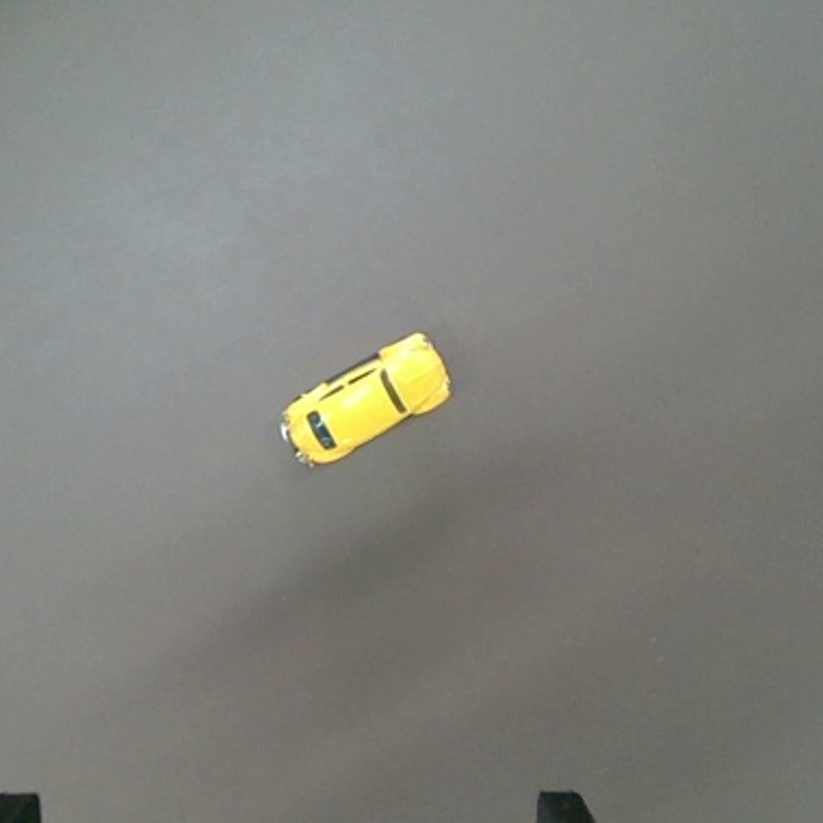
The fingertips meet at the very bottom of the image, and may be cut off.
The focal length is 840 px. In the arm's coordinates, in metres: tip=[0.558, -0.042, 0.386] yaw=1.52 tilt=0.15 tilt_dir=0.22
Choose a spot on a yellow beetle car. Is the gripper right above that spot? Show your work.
Yellow beetle car: pixel (397, 384)
Going straight down, the gripper lands at: (303, 448)
Error right in the image ≈ 0.060 m
Error up in the image ≈ 0.040 m
Image right, in the arm's axes = (cos(yaw), sin(yaw)) = (cos(1.52), sin(1.52)) = (0.051, 0.999)
Image up, in the arm's axes = (-sin(yaw), cos(yaw)) = (-0.999, 0.051)
Move = error right × image right + error up × image up = 0.060 × (0.051, 0.999) + 0.040 × (-0.999, 0.051) = (-0.037, 0.062) m
Target = tip + move = (0.558, -0.042) + (-0.037, 0.062) = (0.521, 0.020) m
Distance to move = √((-0.037)² + 0.062²) = 0.072 m
Lined up (within 0.02 m)? 0.072 ≥ 0.02, so no
